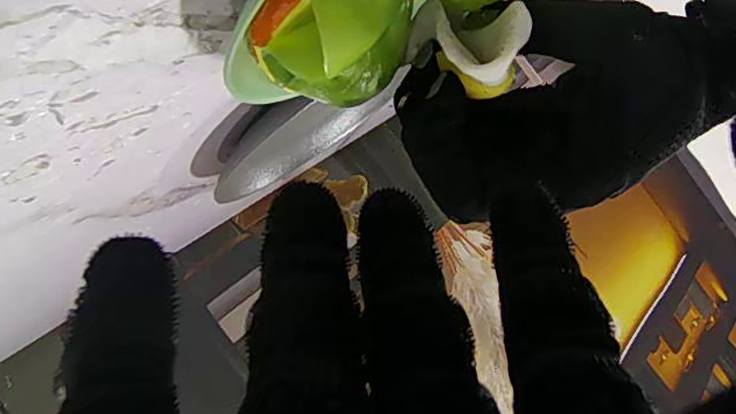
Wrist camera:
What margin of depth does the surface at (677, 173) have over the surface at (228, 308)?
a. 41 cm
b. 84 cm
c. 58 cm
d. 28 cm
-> c.
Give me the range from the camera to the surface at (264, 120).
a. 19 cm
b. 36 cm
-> b.
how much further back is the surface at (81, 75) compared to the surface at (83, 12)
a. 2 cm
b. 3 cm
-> b.
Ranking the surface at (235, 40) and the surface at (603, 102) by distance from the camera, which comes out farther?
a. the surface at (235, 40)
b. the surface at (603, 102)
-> b.
